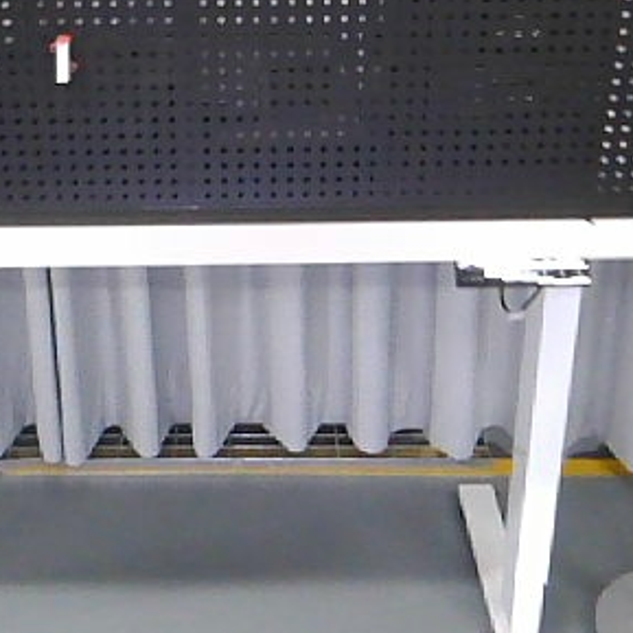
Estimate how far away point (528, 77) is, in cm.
98.8
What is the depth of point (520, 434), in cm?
150.2
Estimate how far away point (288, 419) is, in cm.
201.7
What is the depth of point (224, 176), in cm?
104.3
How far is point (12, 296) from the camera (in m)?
1.958
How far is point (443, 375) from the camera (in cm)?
196.8
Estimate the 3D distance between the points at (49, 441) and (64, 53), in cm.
119.5
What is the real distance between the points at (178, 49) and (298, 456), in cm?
122.3
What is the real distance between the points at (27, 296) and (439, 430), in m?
0.802
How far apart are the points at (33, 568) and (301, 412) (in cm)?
54.6
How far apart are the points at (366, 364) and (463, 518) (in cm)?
31.5
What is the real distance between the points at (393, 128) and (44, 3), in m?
0.340
